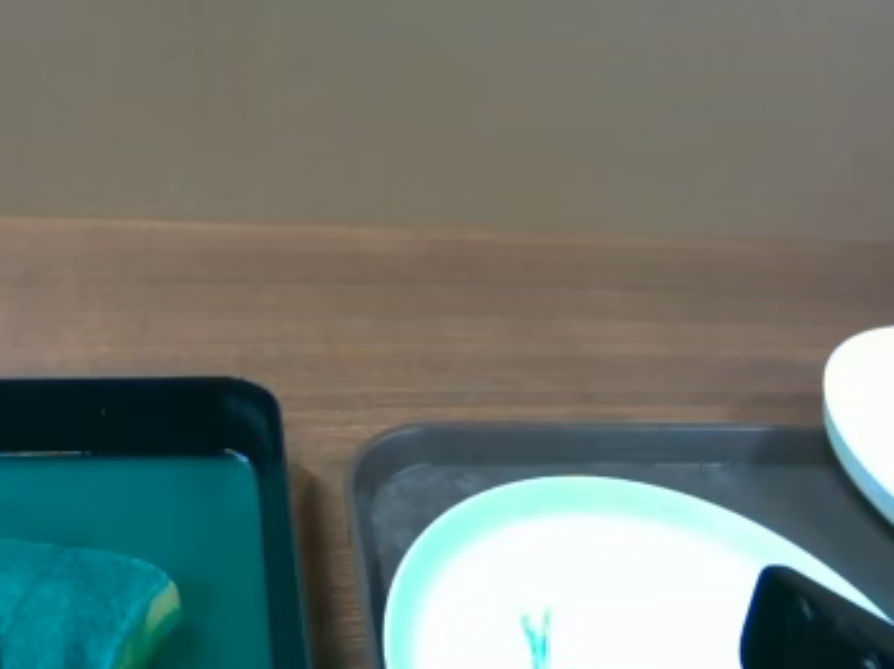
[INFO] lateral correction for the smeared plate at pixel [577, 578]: right
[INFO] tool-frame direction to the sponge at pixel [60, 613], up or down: down
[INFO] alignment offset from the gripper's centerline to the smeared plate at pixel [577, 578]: 9.7 cm to the right, then 16.3 cm down
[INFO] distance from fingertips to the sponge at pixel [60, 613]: 19.6 cm
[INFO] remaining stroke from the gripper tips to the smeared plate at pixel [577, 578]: 17.8 cm
